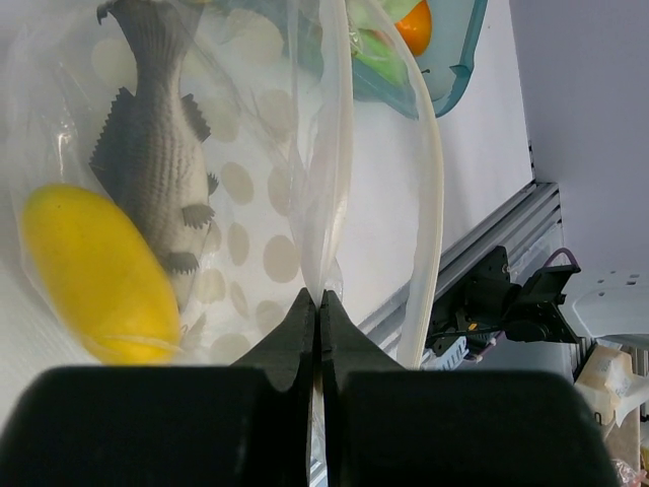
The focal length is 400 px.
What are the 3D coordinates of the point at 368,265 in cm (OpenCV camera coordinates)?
(4.7, 2.0, 43.7)

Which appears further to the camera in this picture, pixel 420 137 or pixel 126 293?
pixel 420 137

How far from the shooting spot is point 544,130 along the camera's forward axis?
0.67 meters

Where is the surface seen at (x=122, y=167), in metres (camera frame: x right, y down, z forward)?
(-0.140, -0.054, 0.269)

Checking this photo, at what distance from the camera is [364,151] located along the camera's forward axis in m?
0.41

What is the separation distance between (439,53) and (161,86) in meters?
0.28

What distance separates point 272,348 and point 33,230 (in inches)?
7.93

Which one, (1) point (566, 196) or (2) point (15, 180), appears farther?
(1) point (566, 196)

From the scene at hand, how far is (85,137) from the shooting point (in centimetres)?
26.2

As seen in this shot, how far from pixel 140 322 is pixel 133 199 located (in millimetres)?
87

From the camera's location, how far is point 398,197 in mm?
455

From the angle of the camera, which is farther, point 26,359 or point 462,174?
point 462,174

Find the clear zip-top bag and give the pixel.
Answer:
(254, 152)

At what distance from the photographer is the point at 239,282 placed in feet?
1.07

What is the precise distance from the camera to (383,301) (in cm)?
45.9

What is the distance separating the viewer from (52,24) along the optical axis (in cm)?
24.3

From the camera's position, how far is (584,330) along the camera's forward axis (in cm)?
41.5

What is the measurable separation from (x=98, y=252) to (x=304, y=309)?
16.6 cm

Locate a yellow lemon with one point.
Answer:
(91, 274)
